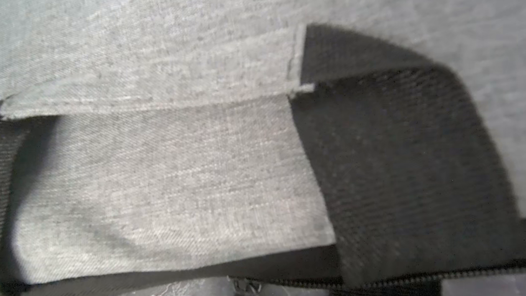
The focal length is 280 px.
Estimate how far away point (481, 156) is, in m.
0.061
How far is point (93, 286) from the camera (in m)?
0.085
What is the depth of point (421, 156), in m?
0.064
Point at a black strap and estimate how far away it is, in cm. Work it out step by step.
Location: (400, 150)
Endpoints: (315, 173), (481, 121)
Span in pixels = sqrt((481 - 315)^2 + (173 - 121)^2) = 174 px
Physical span ≈ 3.8 cm
Distance from the camera = focal length * physical span / span in pixels = 280 * 3.8 / 174 = 6.1 cm
